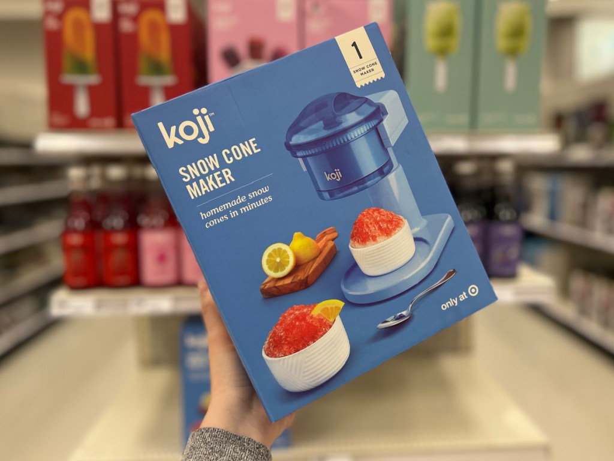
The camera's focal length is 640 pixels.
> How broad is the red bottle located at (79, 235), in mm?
About 55 millimeters across.
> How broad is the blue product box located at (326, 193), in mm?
About 245 millimeters across.
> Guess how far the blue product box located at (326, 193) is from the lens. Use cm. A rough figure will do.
Close to 62 centimeters.
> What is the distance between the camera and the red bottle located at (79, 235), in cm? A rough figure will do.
Around 105 centimeters.
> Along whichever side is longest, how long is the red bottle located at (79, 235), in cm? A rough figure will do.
My estimate is 20 centimeters.
